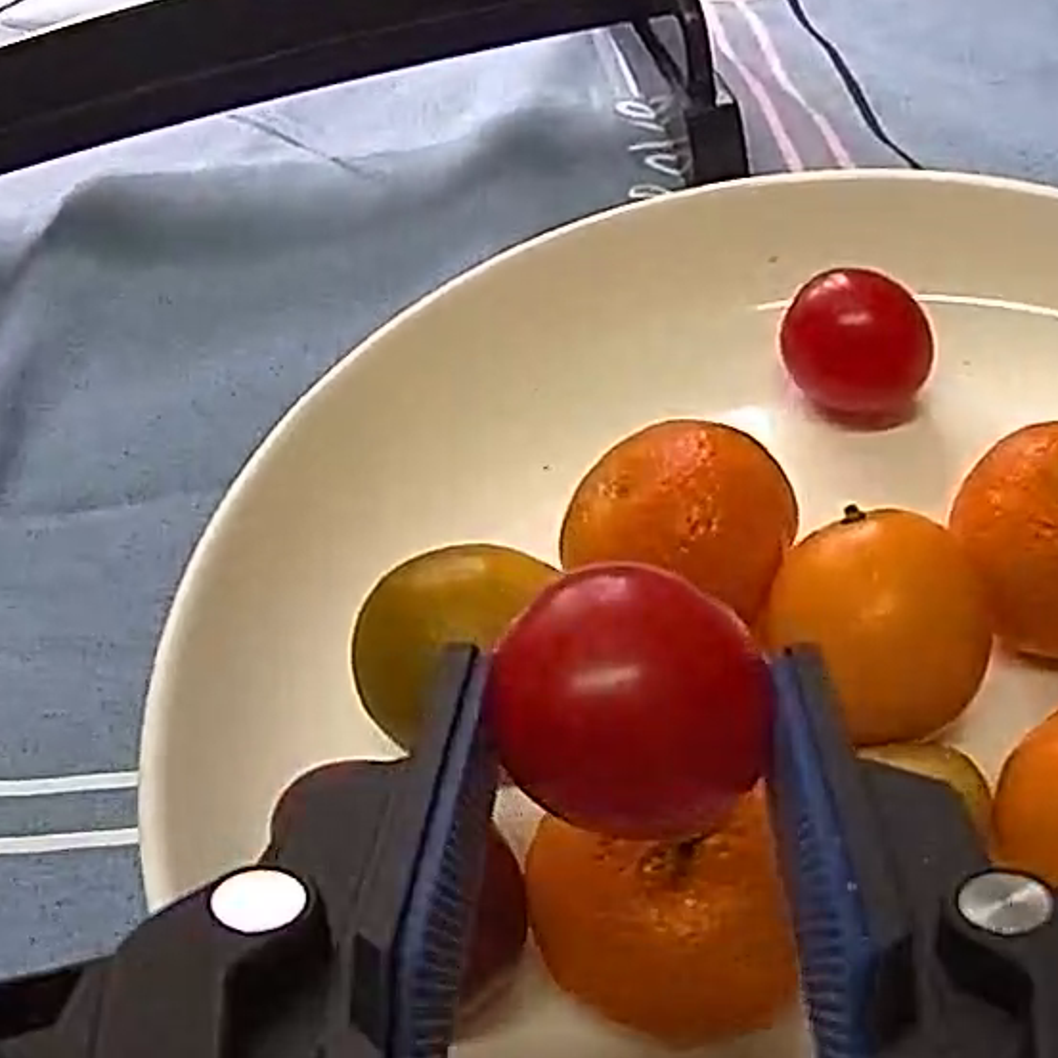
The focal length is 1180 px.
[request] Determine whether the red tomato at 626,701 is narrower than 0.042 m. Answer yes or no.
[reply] yes
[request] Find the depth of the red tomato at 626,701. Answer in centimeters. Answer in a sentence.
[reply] The distance between the lens and the red tomato at 626,701 is 11.0 cm.
